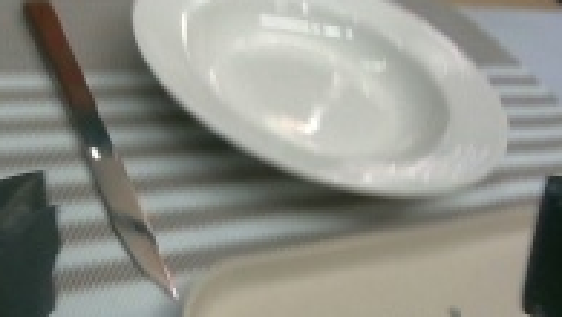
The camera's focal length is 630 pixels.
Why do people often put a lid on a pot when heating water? A lid keeps the heat in, so the water boils sooner.
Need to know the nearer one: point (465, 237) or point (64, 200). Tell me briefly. Closer: point (64, 200)
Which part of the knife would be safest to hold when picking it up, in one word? Handle
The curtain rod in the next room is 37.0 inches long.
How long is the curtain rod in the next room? The curtain rod is 37.0 inches long.
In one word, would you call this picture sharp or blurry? Blurry
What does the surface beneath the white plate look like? It is covered with a striped material in pale and grey-brown bands.
